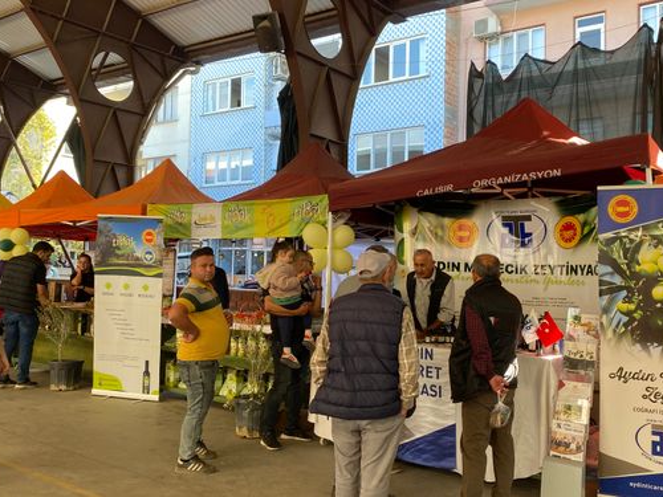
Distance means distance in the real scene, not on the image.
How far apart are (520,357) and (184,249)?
58.9ft

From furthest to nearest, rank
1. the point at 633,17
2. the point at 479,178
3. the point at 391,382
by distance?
1. the point at 633,17
2. the point at 479,178
3. the point at 391,382

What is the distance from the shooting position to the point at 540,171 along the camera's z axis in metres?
4.15

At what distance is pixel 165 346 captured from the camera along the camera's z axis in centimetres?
722

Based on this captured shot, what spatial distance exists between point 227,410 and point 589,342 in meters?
3.82

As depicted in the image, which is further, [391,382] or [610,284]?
[610,284]

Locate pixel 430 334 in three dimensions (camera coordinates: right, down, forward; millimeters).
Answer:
(783, 683, 5063)

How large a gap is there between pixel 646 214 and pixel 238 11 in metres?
8.53

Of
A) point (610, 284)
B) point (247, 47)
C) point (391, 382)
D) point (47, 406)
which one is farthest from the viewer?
point (247, 47)

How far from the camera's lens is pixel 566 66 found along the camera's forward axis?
312 inches

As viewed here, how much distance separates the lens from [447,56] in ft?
54.3

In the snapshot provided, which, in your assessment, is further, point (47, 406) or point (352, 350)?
point (47, 406)

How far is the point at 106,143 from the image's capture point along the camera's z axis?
11846 millimetres

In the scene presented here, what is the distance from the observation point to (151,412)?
20.7ft

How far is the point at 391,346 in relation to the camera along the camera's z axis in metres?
2.99

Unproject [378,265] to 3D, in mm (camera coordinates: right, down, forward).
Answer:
(227, 83, 3081)

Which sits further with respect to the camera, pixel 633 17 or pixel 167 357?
pixel 633 17

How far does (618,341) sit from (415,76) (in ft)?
47.7

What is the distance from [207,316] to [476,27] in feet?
43.5

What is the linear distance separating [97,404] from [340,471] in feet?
13.9

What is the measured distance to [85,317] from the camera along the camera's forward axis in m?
8.45

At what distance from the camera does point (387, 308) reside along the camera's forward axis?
3.02 m

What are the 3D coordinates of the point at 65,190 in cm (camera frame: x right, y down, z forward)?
(-406, -89, 1005)
